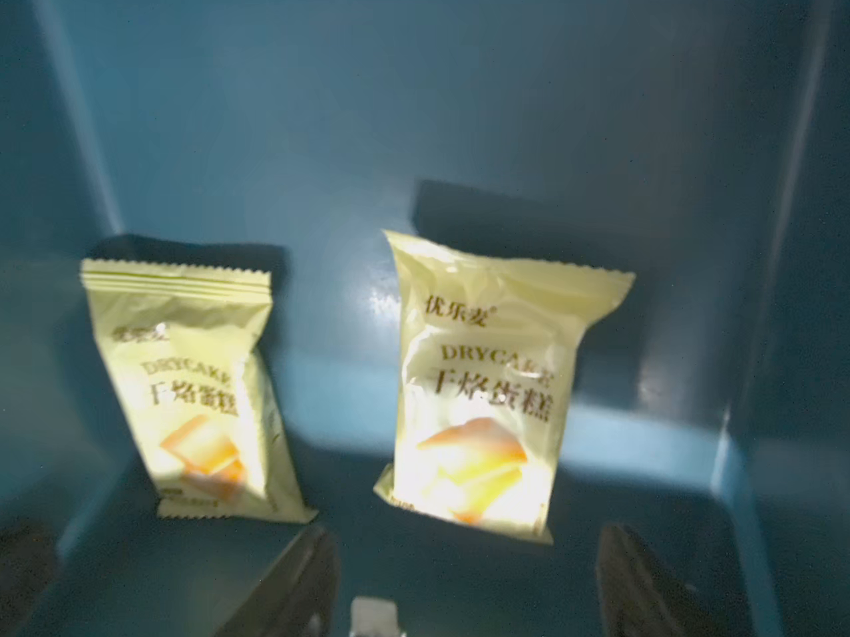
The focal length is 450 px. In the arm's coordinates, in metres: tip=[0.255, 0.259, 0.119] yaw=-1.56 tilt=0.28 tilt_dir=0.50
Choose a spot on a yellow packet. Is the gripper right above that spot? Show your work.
Yellow packet: pixel (494, 319)
Going straight down, the gripper lands at: (502, 467)
Error right in the picture ≈ -0.003 m
Error up in the picture ≈ 0.037 m
Picture right, in the arm's axes = (cos(yaw), sin(yaw)) = (cos(-1.56), sin(-1.56)) = (0.011, -1.000)
Picture up, in the arm's axes = (-sin(yaw), cos(yaw)) = (1.000, 0.011)
Move = error right × picture right + error up × picture up = -0.003 × (0.011, -1.000) + 0.037 × (1.000, 0.011) = (0.037, 0.003) m
Goal = tip + move = (0.255, 0.259) + (0.037, 0.003) = (0.292, 0.262) m
Length of the move = √(0.037² + 0.003²) = 0.037 m
Lined up (within 0.02 m)? 0.037 ≥ 0.02, so no
